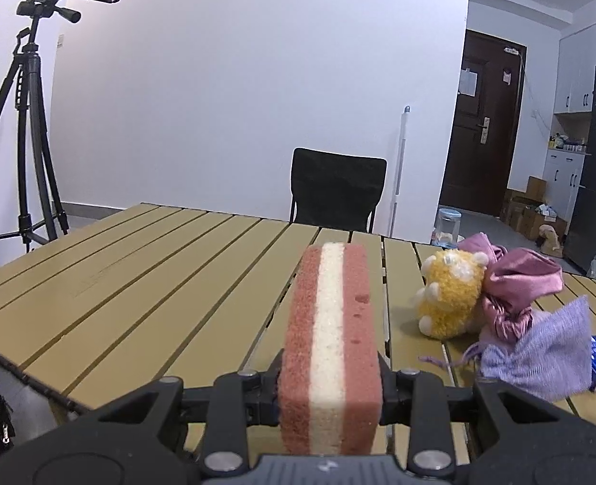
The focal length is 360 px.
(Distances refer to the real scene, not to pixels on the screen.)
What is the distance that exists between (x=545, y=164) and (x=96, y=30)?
464.3cm

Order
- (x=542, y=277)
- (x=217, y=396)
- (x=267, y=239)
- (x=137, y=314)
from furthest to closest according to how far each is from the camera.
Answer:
(x=267, y=239)
(x=137, y=314)
(x=542, y=277)
(x=217, y=396)

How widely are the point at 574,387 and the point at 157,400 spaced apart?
0.352 meters

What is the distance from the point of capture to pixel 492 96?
3.464 meters

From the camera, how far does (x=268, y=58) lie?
5.648 ft

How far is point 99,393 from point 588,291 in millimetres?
761

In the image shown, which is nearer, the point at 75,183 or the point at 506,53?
the point at 75,183

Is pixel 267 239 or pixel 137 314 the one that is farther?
pixel 267 239

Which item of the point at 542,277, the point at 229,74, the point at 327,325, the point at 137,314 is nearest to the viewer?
the point at 327,325

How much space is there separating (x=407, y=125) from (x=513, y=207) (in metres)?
2.608

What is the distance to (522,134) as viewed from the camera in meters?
3.484

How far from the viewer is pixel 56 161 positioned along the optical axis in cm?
215.7

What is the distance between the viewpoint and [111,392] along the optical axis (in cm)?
22.7

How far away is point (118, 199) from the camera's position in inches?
83.82

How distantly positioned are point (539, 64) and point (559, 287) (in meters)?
4.486

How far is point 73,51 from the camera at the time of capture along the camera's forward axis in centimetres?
190.0

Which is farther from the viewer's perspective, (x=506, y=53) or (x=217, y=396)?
(x=506, y=53)

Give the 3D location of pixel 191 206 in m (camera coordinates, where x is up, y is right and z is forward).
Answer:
(0.215, -0.623, 2.031)

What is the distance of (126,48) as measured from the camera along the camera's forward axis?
183.4 centimetres

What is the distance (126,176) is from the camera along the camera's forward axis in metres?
2.071

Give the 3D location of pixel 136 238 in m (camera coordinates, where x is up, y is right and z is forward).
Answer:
(0.010, -0.265, 0.547)

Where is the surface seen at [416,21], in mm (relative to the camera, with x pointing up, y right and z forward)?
(1157, 576, 1517)

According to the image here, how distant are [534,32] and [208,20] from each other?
12.479ft
